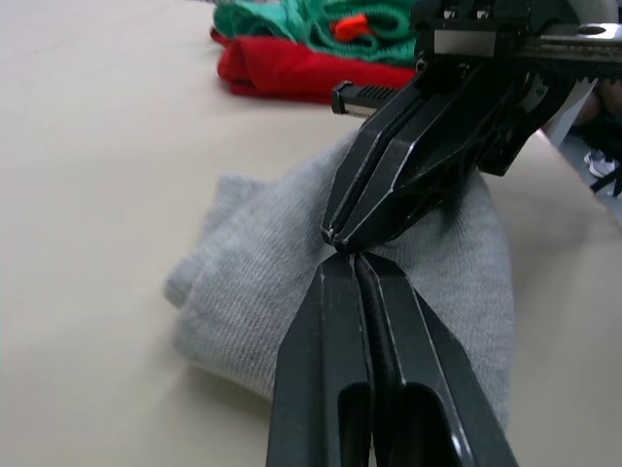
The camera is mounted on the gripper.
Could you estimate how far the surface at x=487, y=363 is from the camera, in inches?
3.5
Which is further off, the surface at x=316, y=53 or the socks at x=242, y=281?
surface at x=316, y=53
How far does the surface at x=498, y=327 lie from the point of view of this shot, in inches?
3.8
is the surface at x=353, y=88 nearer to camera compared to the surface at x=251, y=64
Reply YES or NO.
YES.
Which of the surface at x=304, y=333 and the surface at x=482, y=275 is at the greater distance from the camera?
surface at x=482, y=275
